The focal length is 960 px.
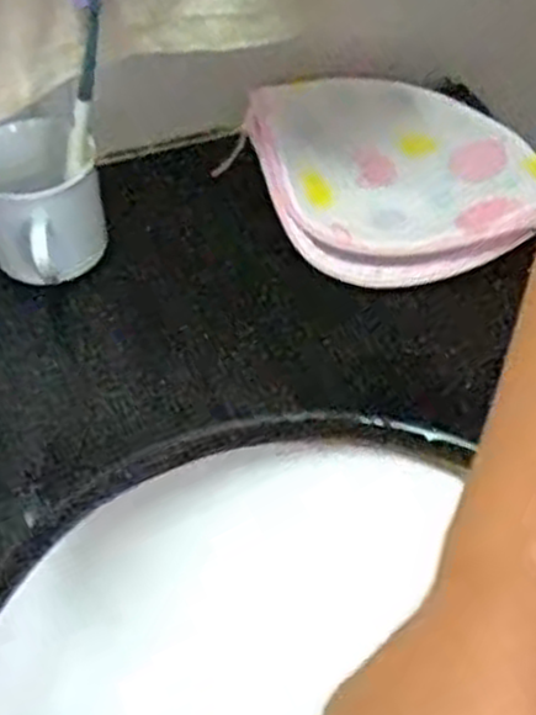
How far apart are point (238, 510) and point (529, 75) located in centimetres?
45.8

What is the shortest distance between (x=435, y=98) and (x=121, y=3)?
26.4 centimetres

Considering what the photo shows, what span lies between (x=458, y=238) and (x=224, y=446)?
0.190m

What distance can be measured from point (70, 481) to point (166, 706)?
146 mm

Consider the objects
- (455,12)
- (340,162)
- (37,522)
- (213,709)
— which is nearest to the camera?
(37,522)

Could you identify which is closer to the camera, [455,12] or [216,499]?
[216,499]

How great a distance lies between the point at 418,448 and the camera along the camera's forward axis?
0.523 meters

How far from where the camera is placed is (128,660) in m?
0.558

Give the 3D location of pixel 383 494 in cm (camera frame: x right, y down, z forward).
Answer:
(7.1, 8.4, 59.9)

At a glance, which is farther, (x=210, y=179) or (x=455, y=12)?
(x=455, y=12)

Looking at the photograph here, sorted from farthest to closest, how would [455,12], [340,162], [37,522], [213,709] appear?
[455,12], [340,162], [213,709], [37,522]

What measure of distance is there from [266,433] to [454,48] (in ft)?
1.325

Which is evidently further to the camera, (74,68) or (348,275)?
(348,275)

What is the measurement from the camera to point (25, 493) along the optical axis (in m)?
0.506

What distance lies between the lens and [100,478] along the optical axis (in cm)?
52.1

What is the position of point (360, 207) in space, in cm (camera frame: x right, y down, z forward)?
(5.8, -9.4, 60.3)

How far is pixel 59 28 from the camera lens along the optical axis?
502mm

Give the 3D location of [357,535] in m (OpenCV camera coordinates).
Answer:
(0.055, 0.109, 0.596)

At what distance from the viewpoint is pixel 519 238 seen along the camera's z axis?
22.84 inches

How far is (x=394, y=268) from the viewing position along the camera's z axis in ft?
1.906

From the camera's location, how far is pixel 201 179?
0.649 meters

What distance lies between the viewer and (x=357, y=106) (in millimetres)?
655

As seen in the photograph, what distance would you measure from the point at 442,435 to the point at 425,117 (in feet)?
0.848
